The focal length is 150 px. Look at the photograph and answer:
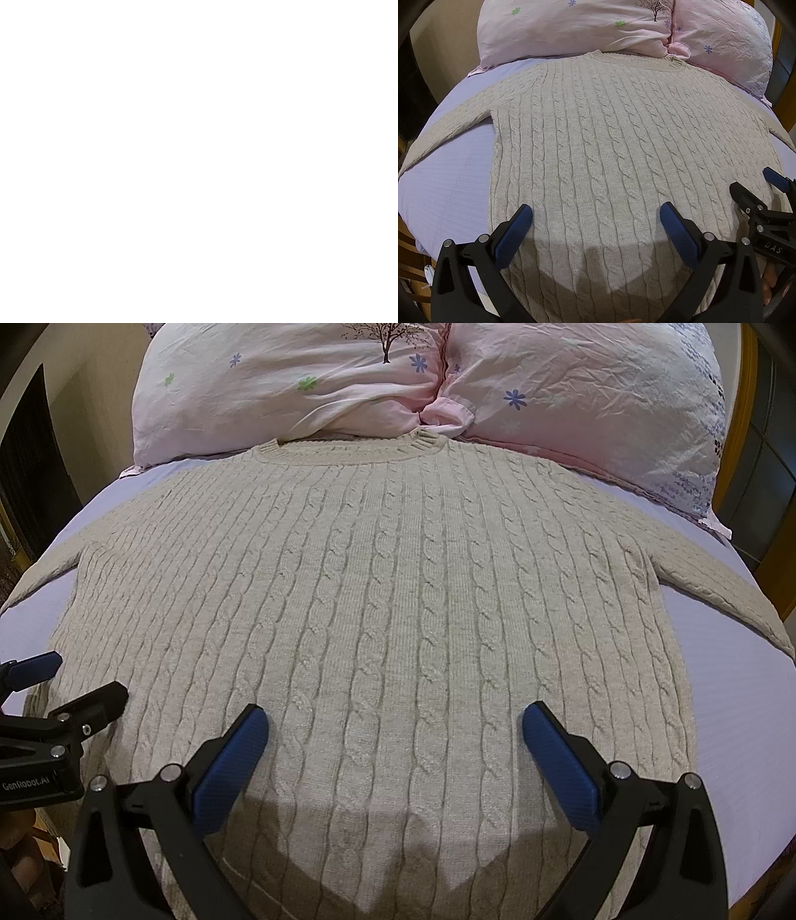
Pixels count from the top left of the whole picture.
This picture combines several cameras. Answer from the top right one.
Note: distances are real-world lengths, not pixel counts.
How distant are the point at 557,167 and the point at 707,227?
0.464ft

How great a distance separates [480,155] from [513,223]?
0.363ft

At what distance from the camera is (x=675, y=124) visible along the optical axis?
6.14 inches

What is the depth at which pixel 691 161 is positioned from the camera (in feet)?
0.43

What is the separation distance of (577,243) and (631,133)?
111 mm

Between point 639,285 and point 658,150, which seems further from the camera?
point 658,150

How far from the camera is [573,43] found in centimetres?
26.2

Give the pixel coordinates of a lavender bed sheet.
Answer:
(448, 179)

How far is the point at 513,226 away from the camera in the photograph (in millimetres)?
81

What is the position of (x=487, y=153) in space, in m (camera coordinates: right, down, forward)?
(-0.120, -0.011, 0.141)

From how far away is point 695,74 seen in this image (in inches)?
9.18

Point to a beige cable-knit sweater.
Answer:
(609, 139)

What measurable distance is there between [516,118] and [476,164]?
0.07 m

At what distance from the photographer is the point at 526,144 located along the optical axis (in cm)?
14.0

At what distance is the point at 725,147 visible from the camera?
0.14 m

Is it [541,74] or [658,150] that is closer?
[658,150]

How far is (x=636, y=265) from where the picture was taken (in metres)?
0.09

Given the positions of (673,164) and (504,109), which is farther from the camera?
(504,109)

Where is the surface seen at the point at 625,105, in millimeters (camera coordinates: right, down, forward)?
(36, -69, 170)
